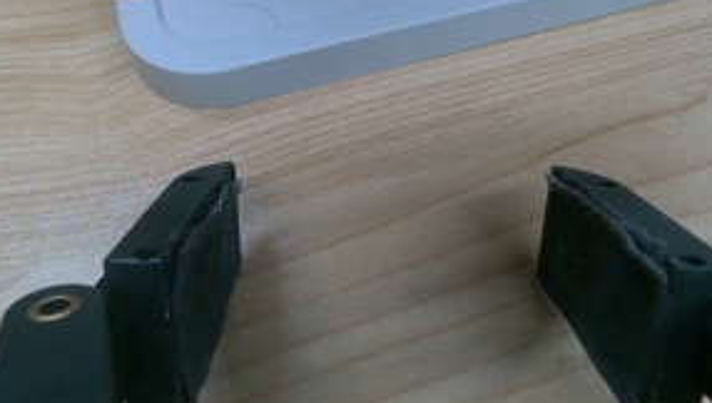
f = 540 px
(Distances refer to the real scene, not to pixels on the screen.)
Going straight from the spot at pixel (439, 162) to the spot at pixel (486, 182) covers 0.011 m.
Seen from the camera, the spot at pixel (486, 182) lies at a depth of 0.118 m.
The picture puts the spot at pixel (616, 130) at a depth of 0.125 m.
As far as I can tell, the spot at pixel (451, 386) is 0.099 m from the camera.
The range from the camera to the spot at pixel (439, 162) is 0.120 m.
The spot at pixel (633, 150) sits 0.123 m from the camera.
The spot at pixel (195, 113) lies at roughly 0.124 m from the camera.
